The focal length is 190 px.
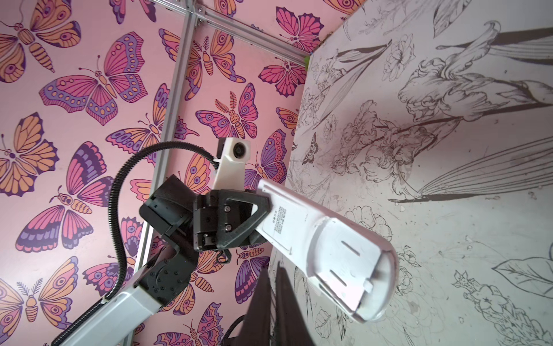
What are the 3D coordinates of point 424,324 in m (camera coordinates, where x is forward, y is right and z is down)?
(0.209, 0.164, 0.157)

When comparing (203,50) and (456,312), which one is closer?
(456,312)

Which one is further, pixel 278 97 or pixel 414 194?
pixel 278 97

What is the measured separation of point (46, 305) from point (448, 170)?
3.138 ft

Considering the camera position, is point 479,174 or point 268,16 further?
point 268,16

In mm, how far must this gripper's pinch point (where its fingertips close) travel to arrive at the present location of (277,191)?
108

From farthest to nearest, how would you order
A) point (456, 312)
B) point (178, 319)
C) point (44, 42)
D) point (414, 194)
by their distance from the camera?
point (178, 319) > point (44, 42) > point (414, 194) > point (456, 312)

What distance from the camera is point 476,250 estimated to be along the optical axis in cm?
18.1

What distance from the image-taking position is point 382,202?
0.934ft

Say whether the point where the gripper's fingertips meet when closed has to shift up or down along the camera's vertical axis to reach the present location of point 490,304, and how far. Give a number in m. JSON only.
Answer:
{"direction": "down", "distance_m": 0.059}

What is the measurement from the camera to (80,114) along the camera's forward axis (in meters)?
0.542

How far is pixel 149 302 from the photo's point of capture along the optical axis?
0.940 ft

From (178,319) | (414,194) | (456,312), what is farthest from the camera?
(178,319)

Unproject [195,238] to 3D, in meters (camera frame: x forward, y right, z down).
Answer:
(0.233, -0.091, 0.078)

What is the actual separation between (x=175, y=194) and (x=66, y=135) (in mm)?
505

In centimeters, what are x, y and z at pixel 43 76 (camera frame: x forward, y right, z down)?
(51.5, -60.4, -22.8)

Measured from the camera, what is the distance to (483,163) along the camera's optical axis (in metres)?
0.189

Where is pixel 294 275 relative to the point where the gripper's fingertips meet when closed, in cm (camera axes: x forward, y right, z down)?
(38.8, 5.7, 19.8)

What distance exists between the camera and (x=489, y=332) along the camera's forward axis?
164mm

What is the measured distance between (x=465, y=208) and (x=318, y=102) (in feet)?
1.302

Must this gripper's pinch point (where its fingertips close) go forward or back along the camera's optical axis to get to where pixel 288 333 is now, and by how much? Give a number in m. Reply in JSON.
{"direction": "back", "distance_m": 0.035}

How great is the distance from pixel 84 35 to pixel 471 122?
0.847 m

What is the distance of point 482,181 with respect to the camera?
0.610 ft

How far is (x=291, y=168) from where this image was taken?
62.4cm

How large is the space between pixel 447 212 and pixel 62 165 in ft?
2.743

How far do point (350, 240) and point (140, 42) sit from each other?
0.733 meters

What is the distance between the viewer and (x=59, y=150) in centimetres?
53.4
